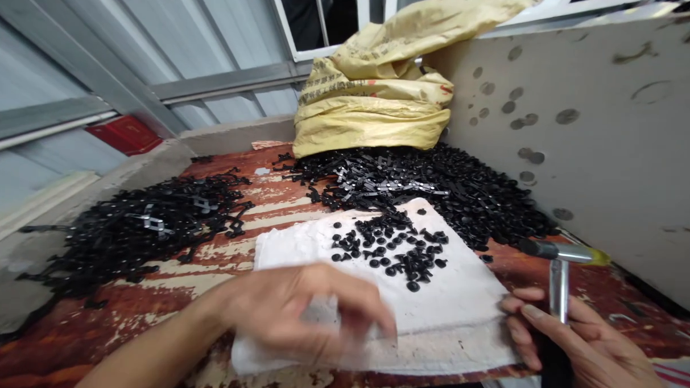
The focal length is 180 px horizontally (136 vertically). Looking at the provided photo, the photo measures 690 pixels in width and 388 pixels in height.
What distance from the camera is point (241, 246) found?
0.355 meters

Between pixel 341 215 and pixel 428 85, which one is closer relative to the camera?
pixel 341 215

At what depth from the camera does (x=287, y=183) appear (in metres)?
0.512

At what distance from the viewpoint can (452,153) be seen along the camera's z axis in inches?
19.05

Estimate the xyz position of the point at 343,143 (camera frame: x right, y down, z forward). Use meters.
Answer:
(-0.005, -0.166, 0.436)

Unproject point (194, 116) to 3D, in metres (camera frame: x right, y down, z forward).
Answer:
(-0.641, -0.440, 0.710)

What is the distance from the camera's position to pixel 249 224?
39.8 centimetres

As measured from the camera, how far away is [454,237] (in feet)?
0.984

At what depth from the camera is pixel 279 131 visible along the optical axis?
708 millimetres

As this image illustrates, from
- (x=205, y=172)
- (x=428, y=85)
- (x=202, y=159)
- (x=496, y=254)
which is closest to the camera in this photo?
(x=496, y=254)

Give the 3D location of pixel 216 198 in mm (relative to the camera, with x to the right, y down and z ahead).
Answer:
(-362, 16, 479)

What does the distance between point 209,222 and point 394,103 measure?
1.842ft

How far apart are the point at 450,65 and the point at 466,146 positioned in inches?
10.35

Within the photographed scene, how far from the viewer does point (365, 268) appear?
27.7 cm

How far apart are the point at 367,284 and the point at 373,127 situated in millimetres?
415

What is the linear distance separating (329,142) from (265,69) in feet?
1.651

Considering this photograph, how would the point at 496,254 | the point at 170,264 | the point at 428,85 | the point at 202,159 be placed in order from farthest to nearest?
the point at 202,159, the point at 428,85, the point at 170,264, the point at 496,254

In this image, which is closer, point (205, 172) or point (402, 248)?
point (402, 248)

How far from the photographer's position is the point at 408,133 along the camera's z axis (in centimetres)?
42.6

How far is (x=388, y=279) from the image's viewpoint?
261 mm

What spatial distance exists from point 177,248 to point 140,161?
45.8 centimetres

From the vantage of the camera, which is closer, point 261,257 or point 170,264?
point 261,257

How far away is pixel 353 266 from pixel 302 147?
1.380 feet
